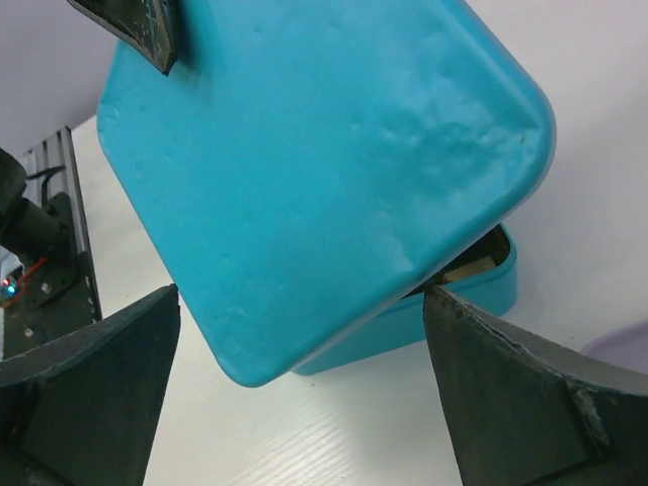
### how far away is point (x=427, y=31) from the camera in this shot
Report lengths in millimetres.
128 millimetres

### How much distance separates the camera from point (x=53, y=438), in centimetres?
7.2 centimetres

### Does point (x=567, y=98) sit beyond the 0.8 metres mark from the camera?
no

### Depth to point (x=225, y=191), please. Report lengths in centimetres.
19.0 centimetres

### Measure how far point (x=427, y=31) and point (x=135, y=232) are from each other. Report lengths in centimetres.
46.0 centimetres

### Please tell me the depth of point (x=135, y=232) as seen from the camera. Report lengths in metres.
0.509 metres

